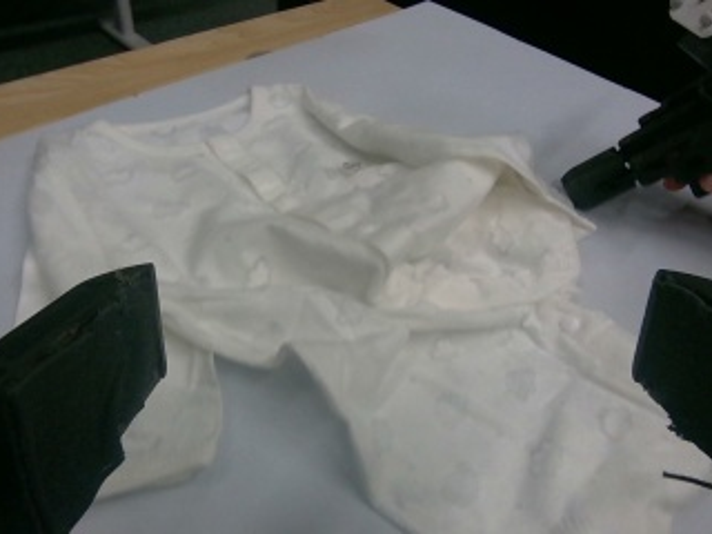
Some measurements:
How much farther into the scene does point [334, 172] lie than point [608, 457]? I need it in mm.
104 millimetres
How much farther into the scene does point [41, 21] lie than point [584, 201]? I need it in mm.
1324 millimetres
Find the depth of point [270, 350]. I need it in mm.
213 millimetres
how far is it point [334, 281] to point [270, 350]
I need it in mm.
45 millimetres
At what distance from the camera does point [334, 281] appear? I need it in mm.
233 millimetres
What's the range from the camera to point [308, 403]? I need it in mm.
207 millimetres
